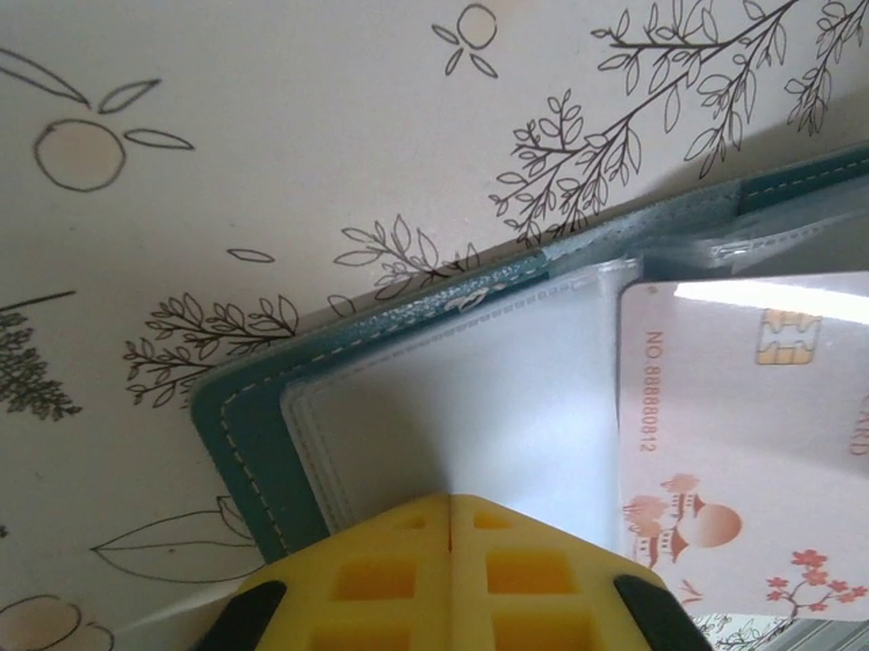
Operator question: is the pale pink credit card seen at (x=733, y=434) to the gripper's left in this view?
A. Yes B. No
B.
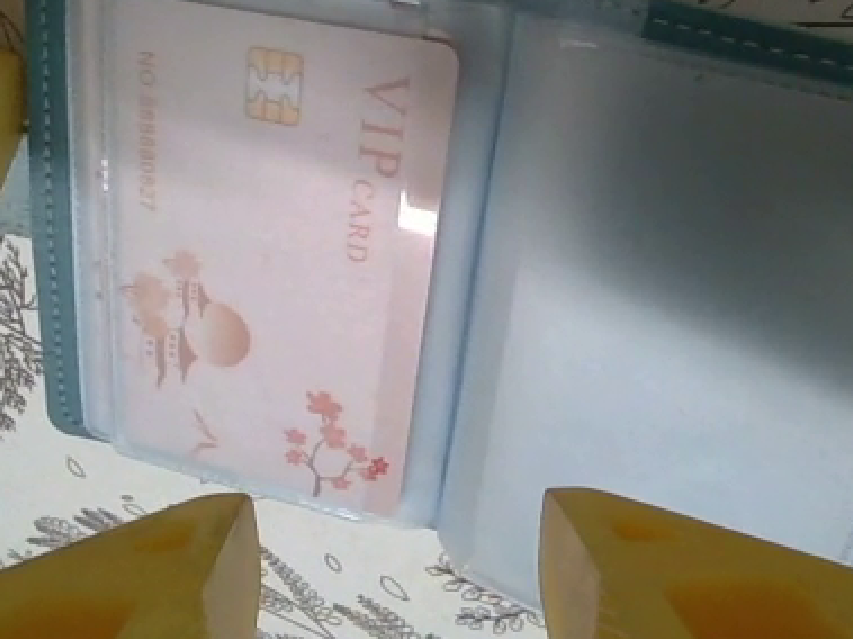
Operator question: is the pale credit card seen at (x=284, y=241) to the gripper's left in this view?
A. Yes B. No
A.
